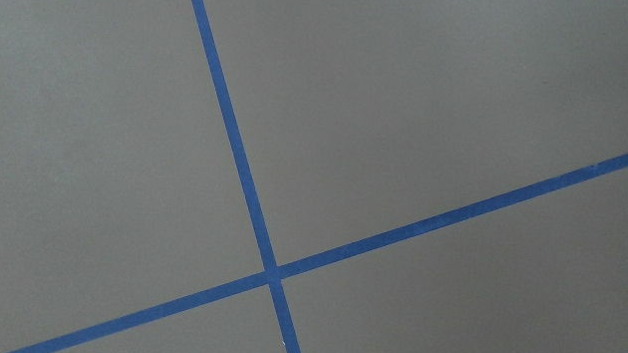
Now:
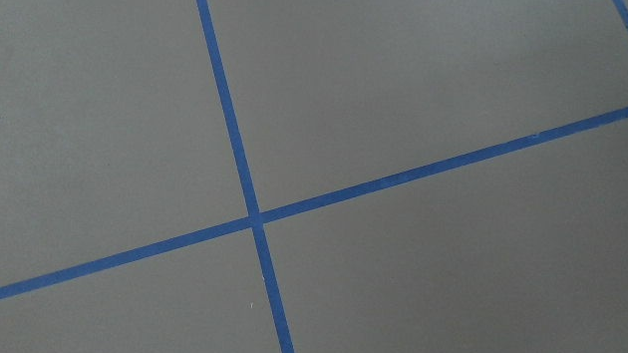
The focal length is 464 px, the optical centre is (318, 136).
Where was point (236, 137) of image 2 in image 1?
[248, 178]
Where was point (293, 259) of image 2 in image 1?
[317, 320]
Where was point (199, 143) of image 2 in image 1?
[207, 186]
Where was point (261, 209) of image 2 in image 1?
[278, 263]
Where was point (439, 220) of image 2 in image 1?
[483, 271]
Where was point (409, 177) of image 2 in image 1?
[447, 221]
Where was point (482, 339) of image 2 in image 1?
out of view
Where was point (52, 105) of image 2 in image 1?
[43, 148]
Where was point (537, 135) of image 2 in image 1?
[596, 165]
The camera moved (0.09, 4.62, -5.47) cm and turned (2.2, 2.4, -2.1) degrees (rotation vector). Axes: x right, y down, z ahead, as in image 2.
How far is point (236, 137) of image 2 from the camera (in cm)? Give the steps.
In image 1: (248, 178)
Lens distortion: small
Without the rotation = (248, 178) rotated by (-2.2, -2.4, 2.1) degrees = (226, 193)
Shift in y = 193 − 137 = 56 px
Pixels from centre = 193 − 136 = 57 px
Depth = (focal length × move down − pixels from centre × move ahead) ÷ shift = (464 × 4.62 − 57 × (-5.47)) ÷ 56 = (2143.68 − (-311.79)) ÷ 56 = 2455.47 ÷ 56 = 43.8 cm
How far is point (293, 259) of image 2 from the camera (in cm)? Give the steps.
In image 1: (317, 320)
Lens distortion: small
Without the rotation = (317, 320) rotated by (-2.2, -2.4, 2.1) degrees = (290, 341)
Shift in y = 341 − 259 = 82 px
Pixels from centre = 341 − 136 = 205 px
Depth = (focal length × move down − pixels from centre × move ahead) ÷ shift = (464 × 4.62 − 205 × (-5.47)) ÷ 82 = (2143.68 − (-1121.35)) ÷ 82 = 3265.03 ÷ 82 = 39.8 cm
